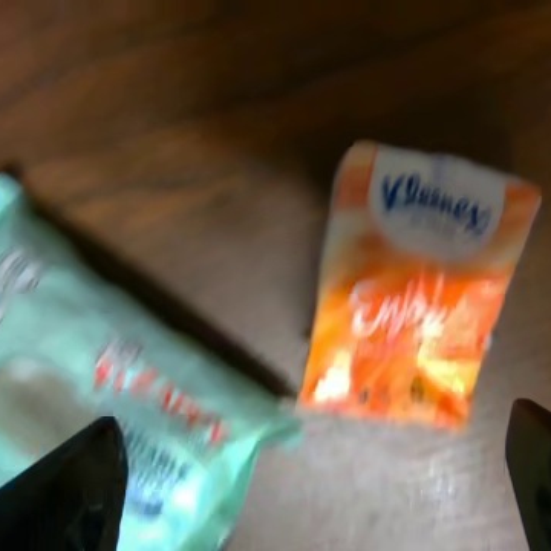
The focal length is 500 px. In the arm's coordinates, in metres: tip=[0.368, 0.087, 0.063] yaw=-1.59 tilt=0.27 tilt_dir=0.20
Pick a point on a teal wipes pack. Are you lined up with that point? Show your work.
Teal wipes pack: at (8, 351)
Where the gripper would land: (314, 378)
Gap right in the image ≈ -0.086 m
Gap up in the image ≈ 0.005 m
Image right, in the arm's axes = (cos(yaw), sin(yaw)) = (cos(-1.59), sin(-1.59)) = (-0.019, -1.000)
Image up, in the arm's axes = (-sin(yaw), cos(yaw)) = (1.000, -0.019)
Move = gap right × image right + gap up × image up = -0.086 × (-0.019, -1.000) + 0.005 × (1.000, -0.019) = (0.007, 0.086) m
Target = tip + move = (0.368, 0.087) + (0.007, 0.086) = (0.375, 0.173) m
Length of the move = √(0.007² + 0.086²) = 0.086 m
Lined up (within 0.02 m)? 0.086 ≥ 0.02, so no
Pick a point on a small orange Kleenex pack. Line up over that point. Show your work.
Small orange Kleenex pack: at (433, 213)
Where the gripper would land: (314, 378)
Gap right in the image ≈ 0.030 m
Gap up in the image ≈ 0.045 m
Image right, in the arm's axes = (cos(yaw), sin(yaw)) = (cos(-1.59), sin(-1.59)) = (-0.019, -1.000)
Image up, in the arm's axes = (-sin(yaw), cos(yaw)) = (1.000, -0.019)
Move = gap right × image right + gap up × image up = 0.030 × (-0.019, -1.000) + 0.045 × (1.000, -0.019) = (0.044, -0.031) m
Target = tip + move = (0.368, 0.087) + (0.044, -0.031) = (0.412, 0.056) m
Length of the move = √(0.044² + (-0.031)²) = 0.054 m
Lined up to begin with (within 0.02 m)? 0.054 ≥ 0.02, so no
